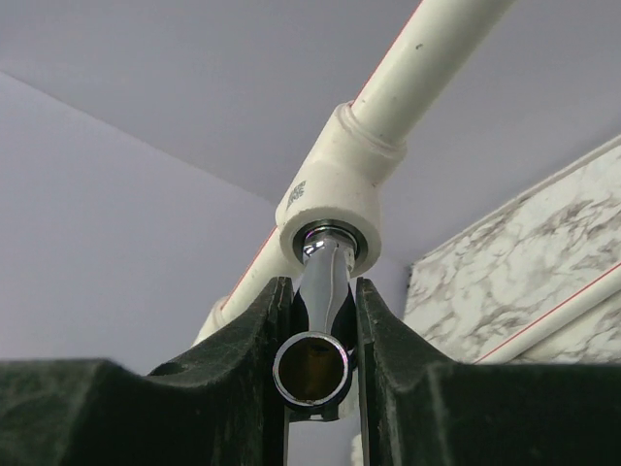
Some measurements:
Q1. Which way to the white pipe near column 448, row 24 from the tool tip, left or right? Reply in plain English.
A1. Horizontally, the white pipe near column 448, row 24 is offset from the gripper to the right.

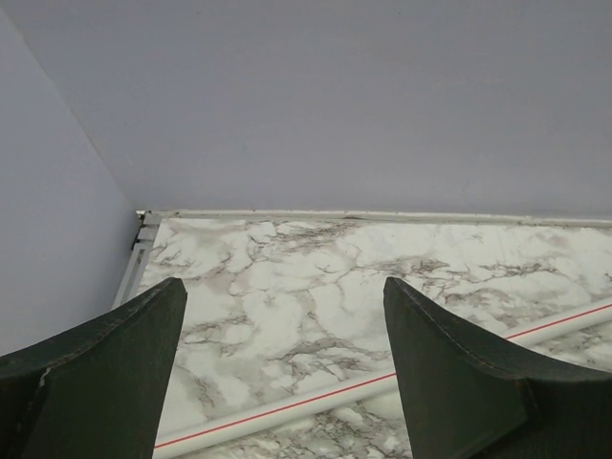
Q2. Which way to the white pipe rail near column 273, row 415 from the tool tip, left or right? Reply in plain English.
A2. Horizontally, the white pipe rail near column 273, row 415 is offset from the gripper to the left.

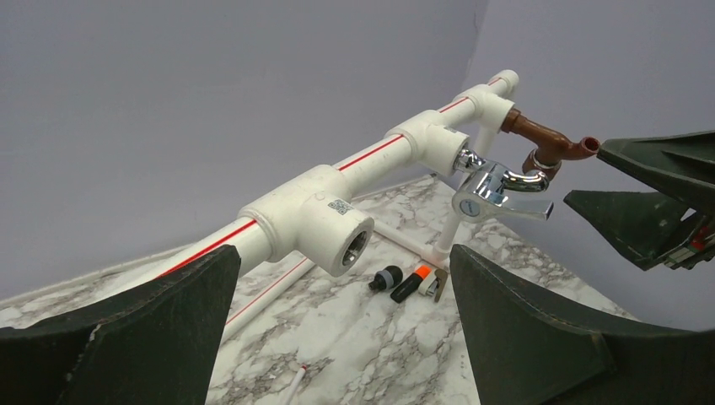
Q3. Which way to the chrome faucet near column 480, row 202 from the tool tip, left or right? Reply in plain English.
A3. Horizontally, the chrome faucet near column 480, row 202 is offset from the gripper to the right.

